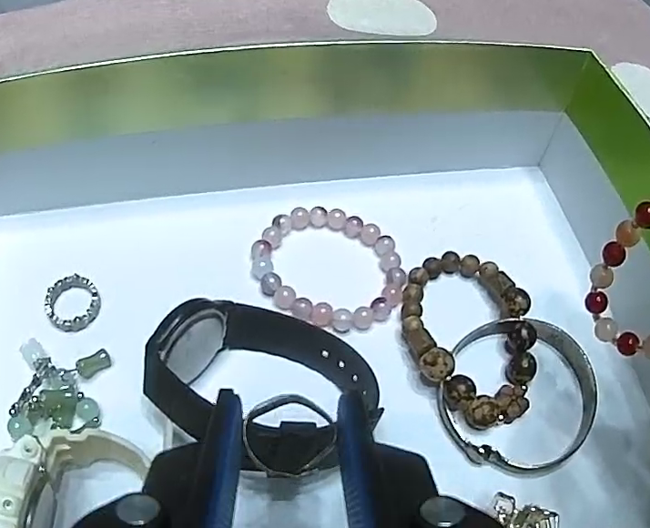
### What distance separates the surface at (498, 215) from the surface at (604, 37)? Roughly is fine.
0.23 m.

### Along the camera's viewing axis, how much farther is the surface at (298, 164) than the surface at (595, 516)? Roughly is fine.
0.06 m.

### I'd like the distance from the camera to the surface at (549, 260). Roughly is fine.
0.23 m.

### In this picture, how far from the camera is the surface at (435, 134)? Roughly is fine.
0.23 m.

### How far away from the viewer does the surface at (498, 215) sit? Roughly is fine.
0.24 m.

